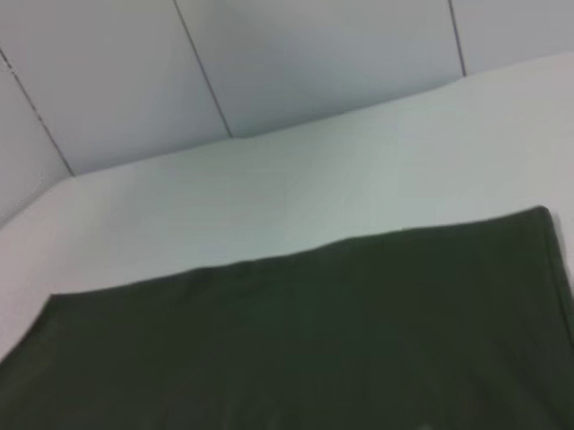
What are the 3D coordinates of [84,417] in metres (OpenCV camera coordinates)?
(-0.160, 0.154, 0.424)

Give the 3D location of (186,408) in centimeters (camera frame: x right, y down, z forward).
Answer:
(-7.6, 13.7, 39.2)

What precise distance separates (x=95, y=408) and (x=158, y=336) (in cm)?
8.1

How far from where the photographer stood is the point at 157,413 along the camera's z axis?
0.398m

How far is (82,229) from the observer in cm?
81.4

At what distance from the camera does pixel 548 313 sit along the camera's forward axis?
356 millimetres

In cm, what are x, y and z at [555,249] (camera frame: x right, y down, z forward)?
(19.7, 2.4, 41.1)

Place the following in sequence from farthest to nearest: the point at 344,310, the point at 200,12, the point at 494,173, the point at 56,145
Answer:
the point at 56,145 > the point at 200,12 > the point at 494,173 > the point at 344,310

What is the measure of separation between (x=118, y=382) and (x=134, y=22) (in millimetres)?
650

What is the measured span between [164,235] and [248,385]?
34.1 cm

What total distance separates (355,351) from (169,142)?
0.716m

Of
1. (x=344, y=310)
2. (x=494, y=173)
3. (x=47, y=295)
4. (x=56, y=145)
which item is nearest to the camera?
(x=344, y=310)

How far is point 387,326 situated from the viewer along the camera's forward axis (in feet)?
1.296

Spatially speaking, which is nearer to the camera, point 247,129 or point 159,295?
point 159,295

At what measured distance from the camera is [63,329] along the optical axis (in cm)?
56.1

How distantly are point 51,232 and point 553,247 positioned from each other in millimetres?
718

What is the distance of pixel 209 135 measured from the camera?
968 millimetres

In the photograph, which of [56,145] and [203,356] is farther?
[56,145]

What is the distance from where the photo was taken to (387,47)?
0.798 m

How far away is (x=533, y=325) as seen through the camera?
351 mm

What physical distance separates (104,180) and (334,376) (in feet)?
2.523

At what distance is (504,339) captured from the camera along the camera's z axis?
0.348 m

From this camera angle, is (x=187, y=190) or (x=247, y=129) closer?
(x=187, y=190)
